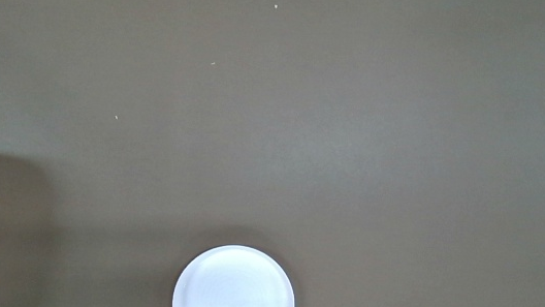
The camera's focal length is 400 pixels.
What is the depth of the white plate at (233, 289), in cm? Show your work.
Actual size ≈ 18.4 cm
Edges: (172, 305), (293, 305)
Size in the image = 293 - 172 = 121 px
Depth = focal length × actual size / size in the image = 400 × 18.4 / 121 = 60.8 cm
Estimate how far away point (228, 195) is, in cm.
61.3
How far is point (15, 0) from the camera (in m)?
0.59
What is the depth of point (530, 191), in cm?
62.5
